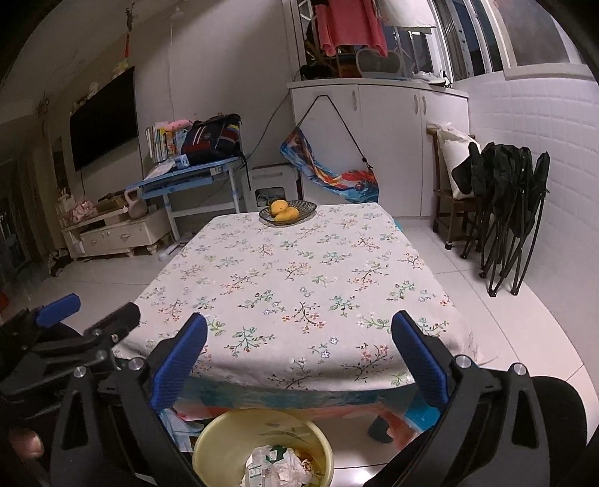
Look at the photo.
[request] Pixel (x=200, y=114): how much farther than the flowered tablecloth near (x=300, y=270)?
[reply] Around 103.0 centimetres deeper.
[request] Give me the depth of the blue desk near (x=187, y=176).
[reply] Somewhere near 120.5 centimetres.
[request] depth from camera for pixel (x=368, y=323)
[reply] Maybe 24.4 centimetres.
